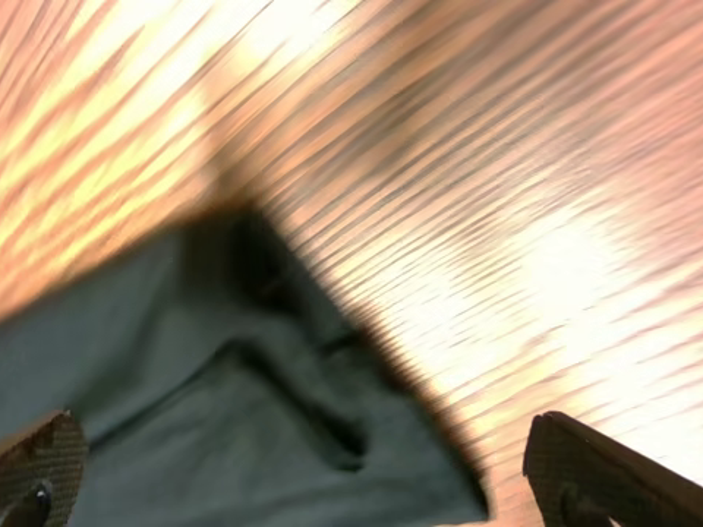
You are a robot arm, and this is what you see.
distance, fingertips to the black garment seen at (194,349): 10.2 centimeters
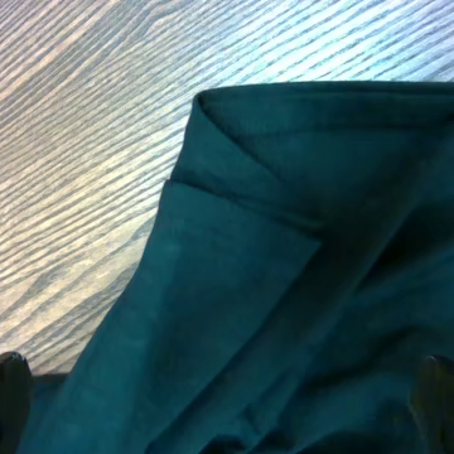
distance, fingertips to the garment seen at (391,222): 11.0 centimeters
